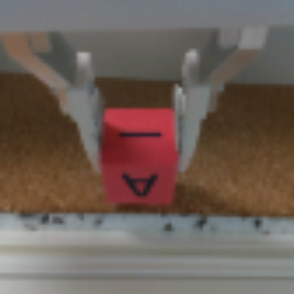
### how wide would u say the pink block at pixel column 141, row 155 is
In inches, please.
1.3 in

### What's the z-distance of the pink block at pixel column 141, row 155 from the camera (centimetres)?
17.0 cm

